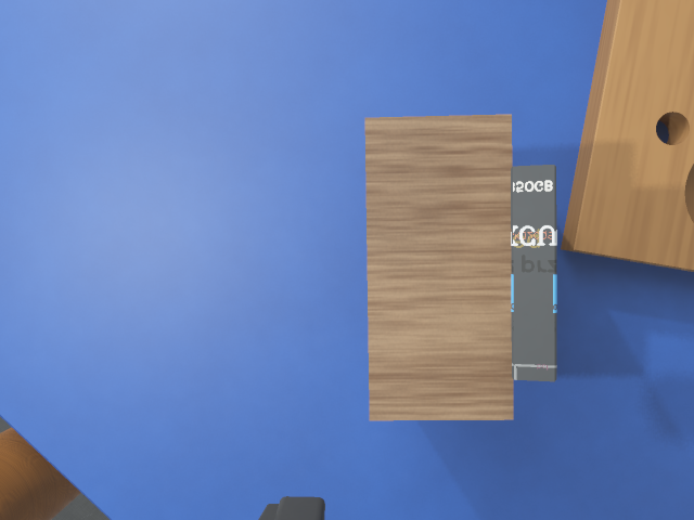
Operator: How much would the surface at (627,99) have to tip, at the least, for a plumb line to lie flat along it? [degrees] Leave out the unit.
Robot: 90
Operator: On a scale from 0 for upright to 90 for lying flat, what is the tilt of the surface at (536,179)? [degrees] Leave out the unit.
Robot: 76
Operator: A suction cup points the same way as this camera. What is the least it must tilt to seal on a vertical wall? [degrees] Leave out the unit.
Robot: 87
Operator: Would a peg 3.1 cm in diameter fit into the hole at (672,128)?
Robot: no
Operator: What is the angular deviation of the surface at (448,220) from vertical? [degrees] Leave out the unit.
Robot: 90
